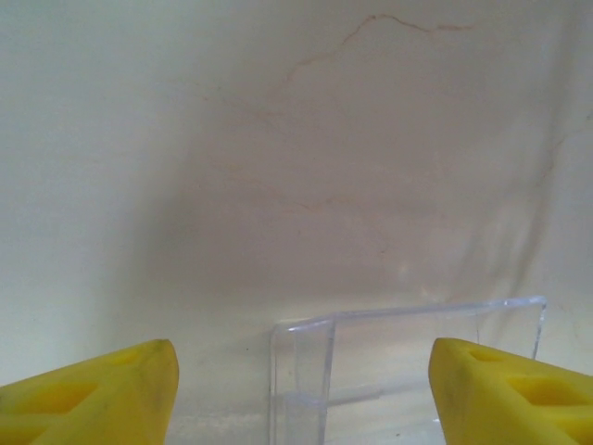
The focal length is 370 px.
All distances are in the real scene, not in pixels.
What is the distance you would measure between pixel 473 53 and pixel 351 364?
0.199 metres

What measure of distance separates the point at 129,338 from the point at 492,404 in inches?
5.67

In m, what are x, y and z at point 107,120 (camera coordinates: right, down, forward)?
(-0.081, -0.044, 0.155)

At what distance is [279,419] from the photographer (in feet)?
0.594

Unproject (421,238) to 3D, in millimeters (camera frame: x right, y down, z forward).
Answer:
(71, 10, 209)

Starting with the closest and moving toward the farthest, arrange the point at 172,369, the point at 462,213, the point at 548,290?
the point at 172,369 < the point at 462,213 < the point at 548,290

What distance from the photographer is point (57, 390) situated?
7.1 centimetres

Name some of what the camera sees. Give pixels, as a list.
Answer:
- clear box (408, 357)

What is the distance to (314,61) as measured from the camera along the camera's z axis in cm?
18.7

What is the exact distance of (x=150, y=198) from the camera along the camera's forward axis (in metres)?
0.161

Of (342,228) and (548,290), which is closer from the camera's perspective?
(342,228)

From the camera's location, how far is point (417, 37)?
0.684 feet

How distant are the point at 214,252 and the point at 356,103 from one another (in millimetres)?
108

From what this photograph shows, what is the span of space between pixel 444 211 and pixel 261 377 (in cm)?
13.8

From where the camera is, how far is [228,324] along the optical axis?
17.2cm

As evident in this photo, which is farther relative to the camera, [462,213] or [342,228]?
[462,213]

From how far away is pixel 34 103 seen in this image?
146 millimetres

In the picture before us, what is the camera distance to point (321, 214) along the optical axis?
0.188 m
